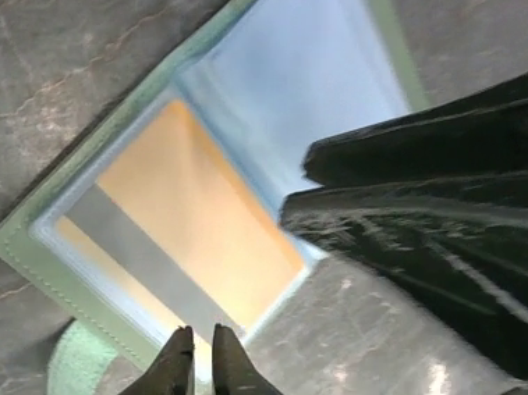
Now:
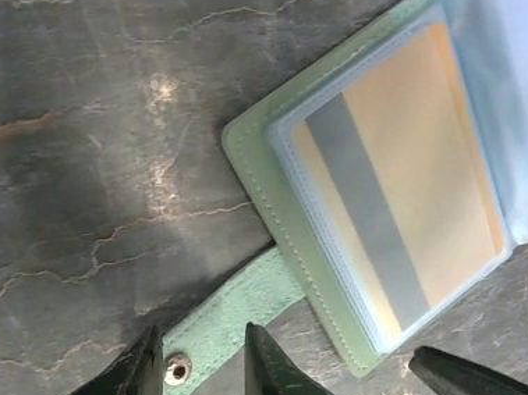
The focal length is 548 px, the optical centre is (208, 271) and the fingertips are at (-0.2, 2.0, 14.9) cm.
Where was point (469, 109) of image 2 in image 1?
[232, 163]
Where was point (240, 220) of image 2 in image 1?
[31, 298]
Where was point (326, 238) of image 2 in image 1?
[119, 303]
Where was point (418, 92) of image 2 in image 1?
[174, 161]
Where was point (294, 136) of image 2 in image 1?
[59, 230]
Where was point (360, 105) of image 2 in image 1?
[117, 187]
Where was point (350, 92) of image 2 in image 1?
[104, 179]
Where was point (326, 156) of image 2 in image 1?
[96, 238]
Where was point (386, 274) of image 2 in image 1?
[190, 316]
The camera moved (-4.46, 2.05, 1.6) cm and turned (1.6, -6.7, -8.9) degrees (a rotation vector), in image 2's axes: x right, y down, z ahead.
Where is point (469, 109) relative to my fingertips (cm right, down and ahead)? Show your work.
In image 1: (232, 163)
Lens distortion: small
Corrected for the turn = (232, 163) rotated by (-1.6, 6.7, 8.9) degrees = (312, 187)
Shift in x = 312 - 469 = -157 px
Pixels from centre = 312 - 208 = 104 px
Depth = (focal length * move right - pixels from centre * move ahead) / shift = (548 * (-4.46) - 104 * 1.6) / (-157) = (-2444.08 - 166.4) / (-157) = -2610.48 / (-157) = 16.6 cm
Right of the camera = (x - centre x) * depth / focal length = (469 - 208) * 16.6 / 548 = 7.9 cm
Down from the camera = (y - centre y) * depth / focal length = (109 - 271) * 16.6 / 548 = -4.9 cm
Offset = (right, down, depth) - fingertips = (7.9, -4.9, 16.6) - (-0.2, 2.0, 14.9) = (8.1, -6.9, 1.7) cm
If I closed now, would that point be between the fingertips? no
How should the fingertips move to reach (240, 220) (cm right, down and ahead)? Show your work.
In image 1: (31, 298)
Lens distortion: small
Corrected for the turn = (31, 298) rotated by (-1.6, 6.7, 8.9) degrees = (96, 290)
Shift in x = 96 - 240 = -144 px
Pixels from centre = 96 - 208 = -112 px
Depth = (focal length * move right - pixels from centre * move ahead) / shift = (548 * (-4.46) - (-112) * 1.6) / (-144) = (-2444.08 - (-179.2)) / (-144) = -2264.88 / (-144) = 15.7 cm
Right of the camera = (x - centre x) * depth / focal length = (240 - 208) * 15.7 / 548 = 0.9 cm
Down from the camera = (y - centre y) * depth / focal length = (220 - 271) * 15.7 / 548 = -1.5 cm
Offset = (right, down, depth) - fingertips = (0.9, -1.5, 15.7) - (-0.2, 2.0, 14.9) = (1.1, -3.5, 0.8) cm
If I closed now, would that point be between the fingertips? no
